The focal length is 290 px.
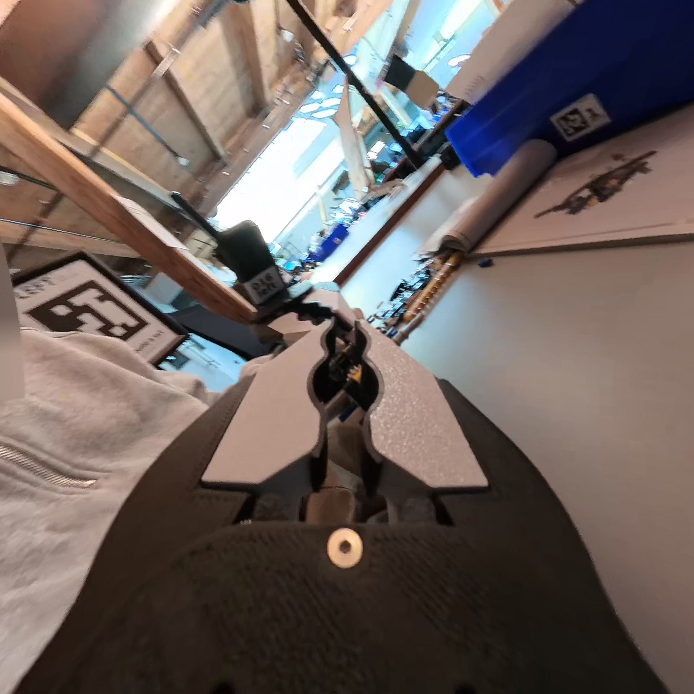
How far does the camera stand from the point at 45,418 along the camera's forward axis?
0.753ft

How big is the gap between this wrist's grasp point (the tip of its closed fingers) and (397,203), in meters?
0.973

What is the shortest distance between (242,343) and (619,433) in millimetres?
1324

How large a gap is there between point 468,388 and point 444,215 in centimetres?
44.2

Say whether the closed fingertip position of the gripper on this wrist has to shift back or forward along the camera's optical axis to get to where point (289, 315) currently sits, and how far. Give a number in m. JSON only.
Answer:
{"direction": "forward", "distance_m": 0.116}

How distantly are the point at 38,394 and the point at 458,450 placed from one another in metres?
0.334

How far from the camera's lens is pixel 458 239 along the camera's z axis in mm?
303

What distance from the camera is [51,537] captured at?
0.581 feet

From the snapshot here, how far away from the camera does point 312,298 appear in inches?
10.63

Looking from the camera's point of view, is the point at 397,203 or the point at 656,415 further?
the point at 397,203

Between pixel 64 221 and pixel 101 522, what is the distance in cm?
530.6

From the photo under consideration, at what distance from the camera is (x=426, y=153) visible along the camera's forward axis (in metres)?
2.938

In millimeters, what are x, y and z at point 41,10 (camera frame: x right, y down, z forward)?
(-1692, -1862, 1610)

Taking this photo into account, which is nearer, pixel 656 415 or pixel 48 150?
pixel 656 415

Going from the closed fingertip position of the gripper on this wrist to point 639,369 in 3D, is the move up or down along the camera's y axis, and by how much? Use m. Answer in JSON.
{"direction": "down", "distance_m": 0.024}

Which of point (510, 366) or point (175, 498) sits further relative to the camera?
point (510, 366)

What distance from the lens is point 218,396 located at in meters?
0.411

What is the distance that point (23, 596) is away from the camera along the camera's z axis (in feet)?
0.486

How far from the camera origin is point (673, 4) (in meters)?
0.175

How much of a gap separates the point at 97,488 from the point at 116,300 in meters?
0.641

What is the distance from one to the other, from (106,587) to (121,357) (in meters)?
0.370

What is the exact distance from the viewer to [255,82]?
4.734 metres

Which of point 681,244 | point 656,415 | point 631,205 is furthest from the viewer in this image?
point 631,205

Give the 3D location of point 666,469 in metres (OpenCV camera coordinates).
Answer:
(0.102, 0.039, 0.093)

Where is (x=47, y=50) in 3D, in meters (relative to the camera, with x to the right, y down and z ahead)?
(-1.705, -1.689, 1.660)

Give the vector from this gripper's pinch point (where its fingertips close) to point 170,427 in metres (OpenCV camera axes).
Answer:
(-0.179, 0.096, 0.143)

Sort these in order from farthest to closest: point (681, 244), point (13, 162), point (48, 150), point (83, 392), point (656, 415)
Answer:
1. point (13, 162)
2. point (48, 150)
3. point (83, 392)
4. point (681, 244)
5. point (656, 415)
